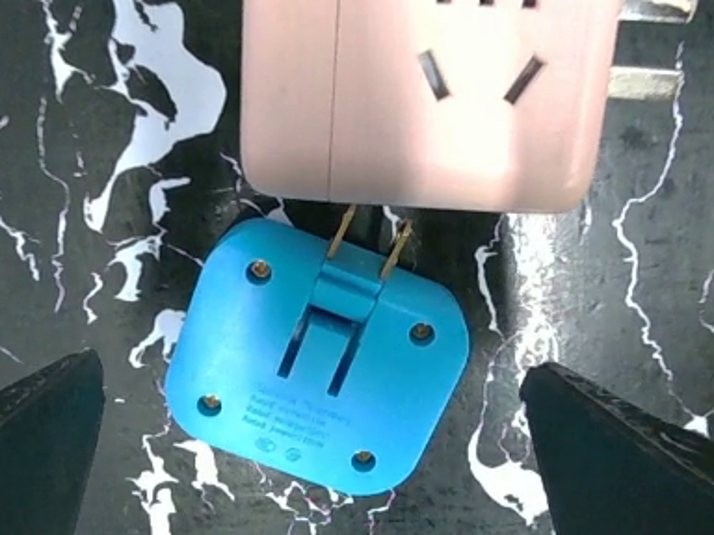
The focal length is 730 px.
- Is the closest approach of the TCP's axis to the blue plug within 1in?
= yes
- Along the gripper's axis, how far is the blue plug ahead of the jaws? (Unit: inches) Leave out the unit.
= 0.5
